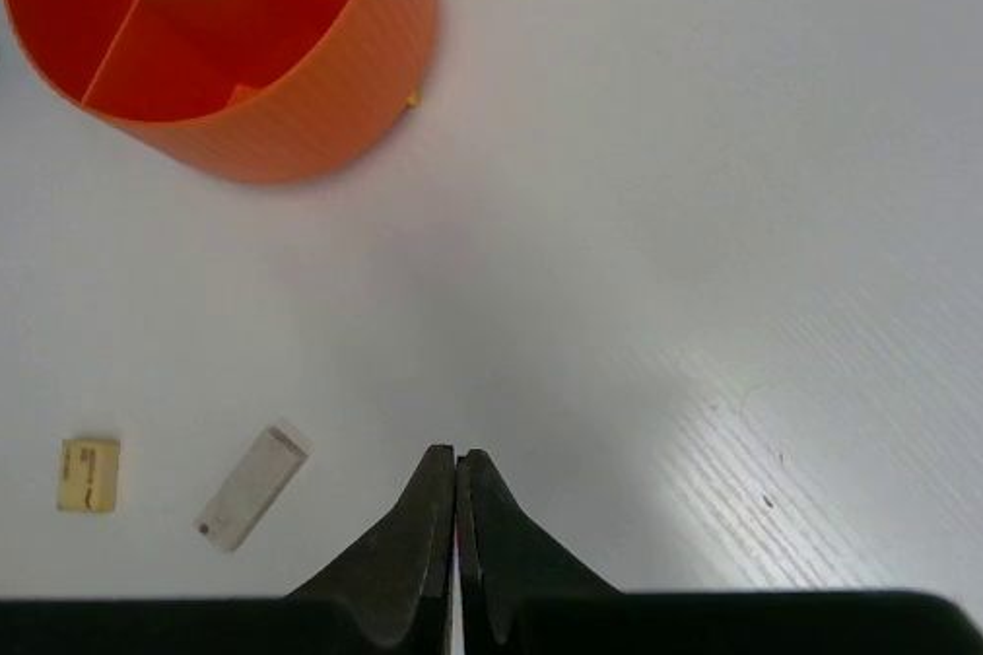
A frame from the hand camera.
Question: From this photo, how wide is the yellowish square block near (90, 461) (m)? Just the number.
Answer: 0.024

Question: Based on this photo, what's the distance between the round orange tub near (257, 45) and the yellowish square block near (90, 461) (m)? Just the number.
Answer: 0.197

